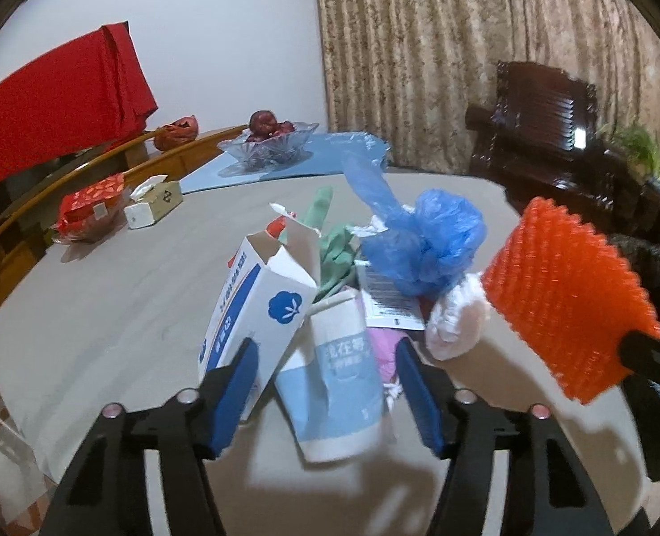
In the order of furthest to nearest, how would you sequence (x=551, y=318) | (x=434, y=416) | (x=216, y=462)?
(x=216, y=462)
(x=551, y=318)
(x=434, y=416)

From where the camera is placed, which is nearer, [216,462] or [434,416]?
[434,416]

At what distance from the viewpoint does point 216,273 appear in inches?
11.88

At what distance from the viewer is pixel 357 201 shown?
0.419 m

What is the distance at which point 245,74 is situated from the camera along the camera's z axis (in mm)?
1562

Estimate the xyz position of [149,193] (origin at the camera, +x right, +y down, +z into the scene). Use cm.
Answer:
(-37.9, -16.0, 47.5)

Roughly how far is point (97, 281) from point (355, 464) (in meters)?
0.456

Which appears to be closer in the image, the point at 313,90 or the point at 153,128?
the point at 153,128

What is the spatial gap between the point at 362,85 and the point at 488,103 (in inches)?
42.78

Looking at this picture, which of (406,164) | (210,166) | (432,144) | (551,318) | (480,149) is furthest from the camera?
(406,164)

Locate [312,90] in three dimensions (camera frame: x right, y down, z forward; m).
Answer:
(-0.158, -1.618, 2.114)

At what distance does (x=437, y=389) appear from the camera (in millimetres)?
78

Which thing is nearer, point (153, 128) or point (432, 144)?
point (153, 128)

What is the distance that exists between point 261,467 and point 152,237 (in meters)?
0.446

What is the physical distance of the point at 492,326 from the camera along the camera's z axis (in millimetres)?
197

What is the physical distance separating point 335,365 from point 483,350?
5.25 inches

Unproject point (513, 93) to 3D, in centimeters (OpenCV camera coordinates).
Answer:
(115.2, -111.1, 117.5)

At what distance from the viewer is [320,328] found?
0.408 ft

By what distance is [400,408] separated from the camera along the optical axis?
0.512 ft

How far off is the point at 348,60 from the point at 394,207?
8.275 feet

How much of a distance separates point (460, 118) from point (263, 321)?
7.241 ft

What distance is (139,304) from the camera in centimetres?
27.1

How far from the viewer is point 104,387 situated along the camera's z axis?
17.3cm
